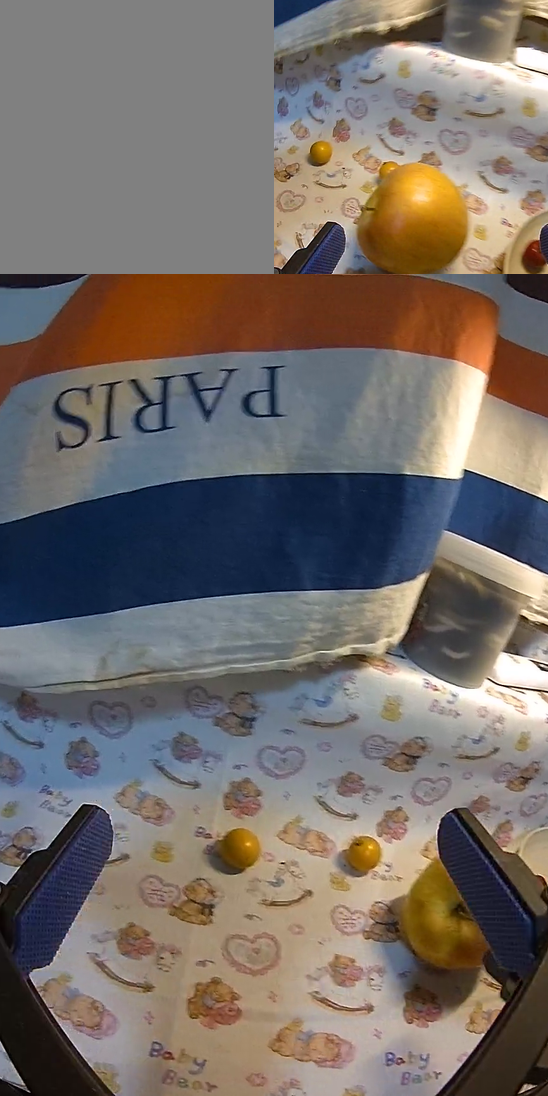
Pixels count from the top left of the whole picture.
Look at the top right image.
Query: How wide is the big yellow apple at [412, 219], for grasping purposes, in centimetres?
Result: Maybe 7.5 cm.
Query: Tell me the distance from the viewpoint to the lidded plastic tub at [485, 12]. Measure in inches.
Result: 7.7 in.
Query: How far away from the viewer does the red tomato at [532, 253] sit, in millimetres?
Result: 192 mm or so.
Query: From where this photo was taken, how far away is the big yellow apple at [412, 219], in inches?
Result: Around 5.5 in.
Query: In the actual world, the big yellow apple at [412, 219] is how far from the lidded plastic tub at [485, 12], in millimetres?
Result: About 196 mm, straight-line.
